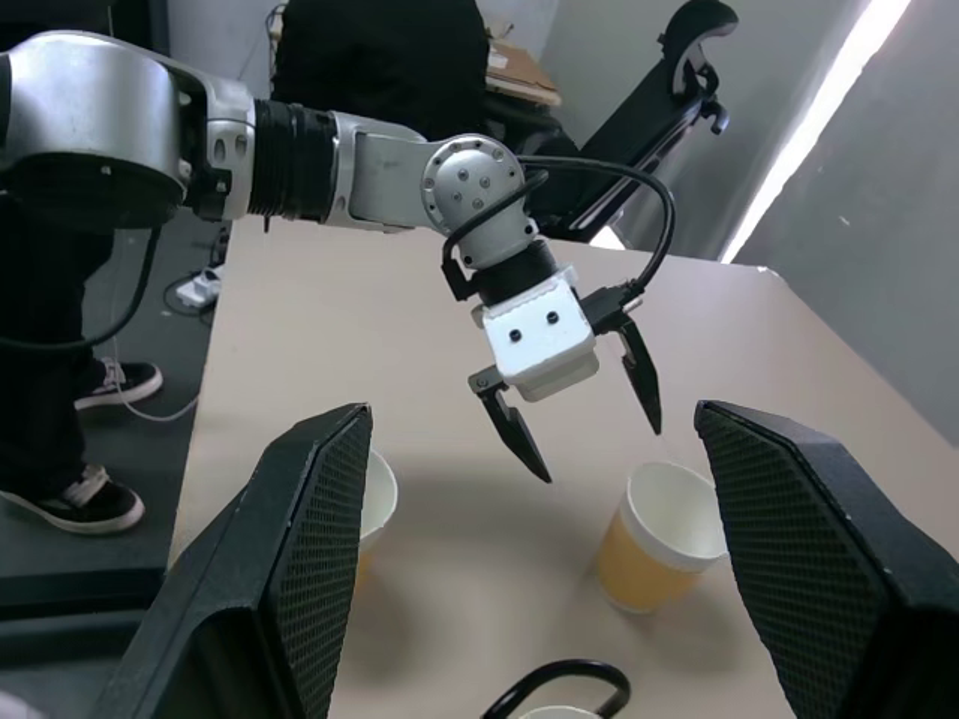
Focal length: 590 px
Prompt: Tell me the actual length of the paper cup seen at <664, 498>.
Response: About 10.2 centimeters.

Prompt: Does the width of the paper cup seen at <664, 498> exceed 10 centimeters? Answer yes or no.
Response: No.

